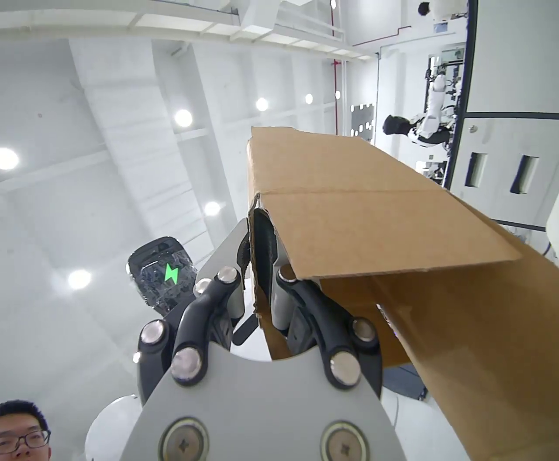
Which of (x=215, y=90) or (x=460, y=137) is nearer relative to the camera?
(x=460, y=137)

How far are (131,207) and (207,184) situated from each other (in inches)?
63.38

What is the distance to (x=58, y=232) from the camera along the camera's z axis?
10.357 feet

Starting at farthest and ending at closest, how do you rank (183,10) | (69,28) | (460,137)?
(183,10) > (69,28) > (460,137)

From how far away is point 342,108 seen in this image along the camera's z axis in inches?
288.07

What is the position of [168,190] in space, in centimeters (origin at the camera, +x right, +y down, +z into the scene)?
(-200.8, -67.8, 417.4)

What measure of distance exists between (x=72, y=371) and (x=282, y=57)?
853.1 centimetres

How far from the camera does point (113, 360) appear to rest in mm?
3718

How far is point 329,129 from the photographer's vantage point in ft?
24.652

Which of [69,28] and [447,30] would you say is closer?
[69,28]

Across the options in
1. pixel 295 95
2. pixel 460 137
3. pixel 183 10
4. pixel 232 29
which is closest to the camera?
pixel 460 137

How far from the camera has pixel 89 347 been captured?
3.489m

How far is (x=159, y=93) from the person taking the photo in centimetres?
387.8

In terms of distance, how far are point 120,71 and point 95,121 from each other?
0.969 m

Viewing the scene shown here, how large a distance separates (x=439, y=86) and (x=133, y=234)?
467.6 cm

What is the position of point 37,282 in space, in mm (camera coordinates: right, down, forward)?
(-3539, 889, 3018)

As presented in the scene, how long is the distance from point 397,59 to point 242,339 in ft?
26.604

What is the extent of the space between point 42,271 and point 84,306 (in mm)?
853

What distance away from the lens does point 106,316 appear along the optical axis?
3.637 meters

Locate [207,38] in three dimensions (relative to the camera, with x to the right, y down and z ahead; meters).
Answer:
(-1.300, -3.931, 4.224)

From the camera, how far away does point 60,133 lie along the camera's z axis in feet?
10.100

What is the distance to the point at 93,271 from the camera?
11.455 ft
